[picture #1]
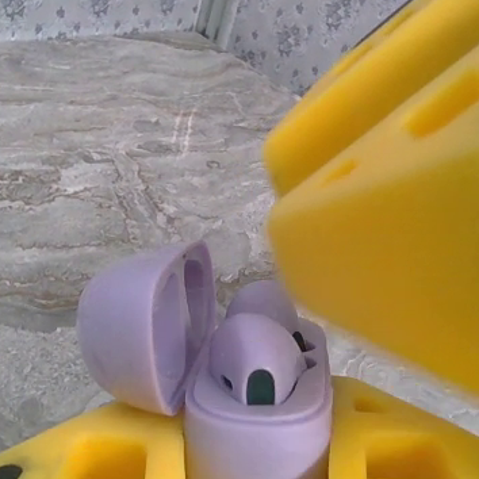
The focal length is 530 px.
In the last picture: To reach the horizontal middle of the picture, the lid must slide right.
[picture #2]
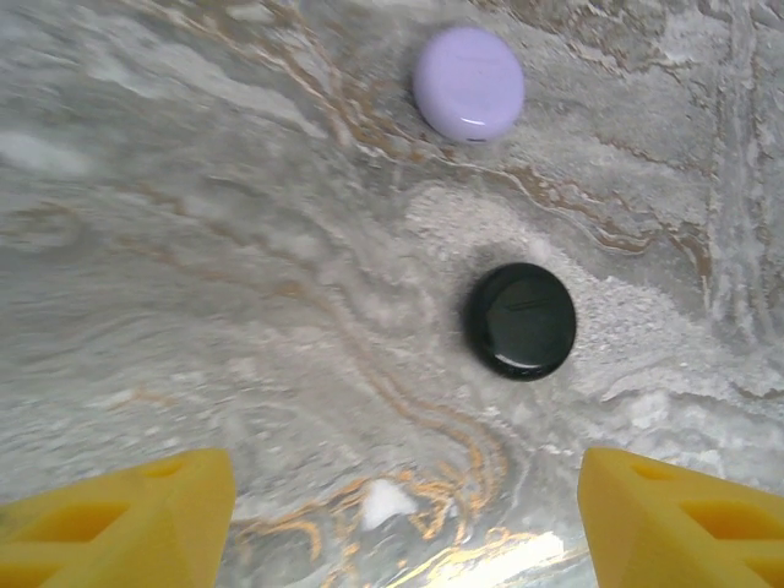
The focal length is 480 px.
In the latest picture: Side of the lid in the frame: right.
